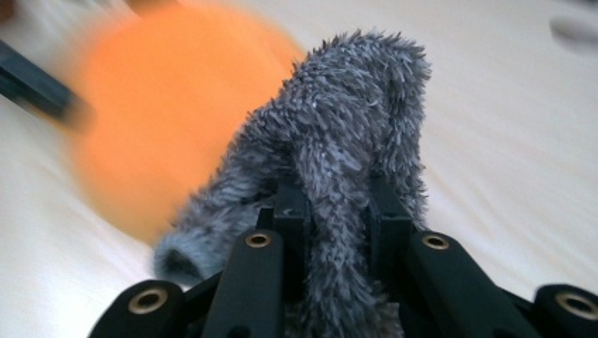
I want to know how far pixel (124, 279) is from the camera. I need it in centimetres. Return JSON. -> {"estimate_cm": 15.0}
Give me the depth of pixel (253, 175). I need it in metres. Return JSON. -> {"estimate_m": 0.096}
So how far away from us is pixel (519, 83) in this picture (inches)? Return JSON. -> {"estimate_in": 9.9}
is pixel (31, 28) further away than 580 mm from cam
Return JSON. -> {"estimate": false}
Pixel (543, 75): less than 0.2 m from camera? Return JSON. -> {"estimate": false}
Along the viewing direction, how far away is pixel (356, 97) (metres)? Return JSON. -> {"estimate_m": 0.086}
